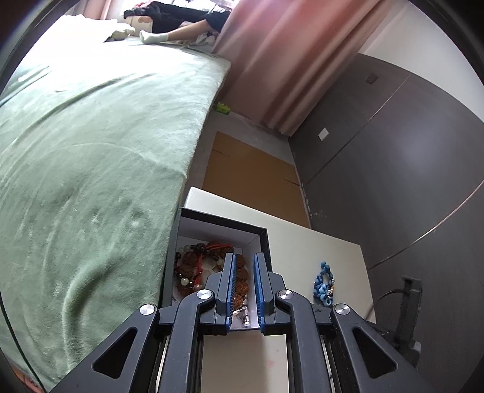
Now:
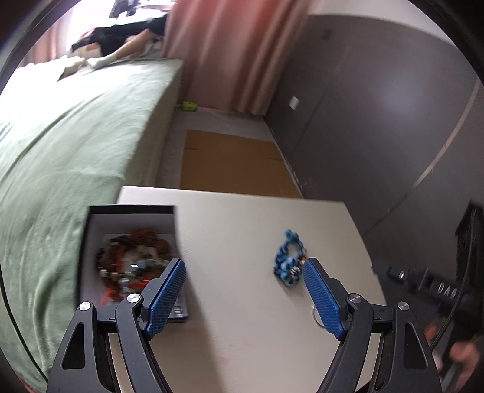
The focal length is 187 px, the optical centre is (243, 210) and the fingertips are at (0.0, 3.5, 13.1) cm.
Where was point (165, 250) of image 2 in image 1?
[241, 265]
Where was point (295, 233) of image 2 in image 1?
[328, 265]
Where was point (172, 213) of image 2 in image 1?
[259, 234]
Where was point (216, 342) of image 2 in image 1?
[267, 347]
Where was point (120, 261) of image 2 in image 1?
[200, 270]
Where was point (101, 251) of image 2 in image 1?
[177, 255]
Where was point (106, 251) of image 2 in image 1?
[182, 256]
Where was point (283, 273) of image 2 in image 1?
[322, 294]
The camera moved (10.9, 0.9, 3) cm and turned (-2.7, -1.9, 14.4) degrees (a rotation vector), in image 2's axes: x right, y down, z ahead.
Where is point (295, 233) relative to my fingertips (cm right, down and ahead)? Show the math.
Match in image 1: (328, 265)
Lens distortion: too large to triangulate
Depth ≈ 28.2 cm
Right of the camera ≈ 8.1 cm
Down from the camera ≈ 3.6 cm
From the fingertips = (right, down, depth) − fingertips = (8.1, 3.6, 28.2) − (0.0, 3.5, 13.1) = (8.1, 0.1, 15.1) cm
Between the fingers? no
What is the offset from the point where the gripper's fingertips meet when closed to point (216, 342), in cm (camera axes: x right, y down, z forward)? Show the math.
Match in image 1: (267, 347)
Lens distortion: too large to triangulate
Depth ≈ 16.4 cm
Right of the camera ≈ -2.9 cm
Down from the camera ≈ 14.3 cm
From the fingertips = (right, down, depth) − fingertips = (-2.9, 14.3, 16.4) − (0.0, 3.5, 13.1) = (-2.9, 10.8, 3.3) cm
Between the fingers? no
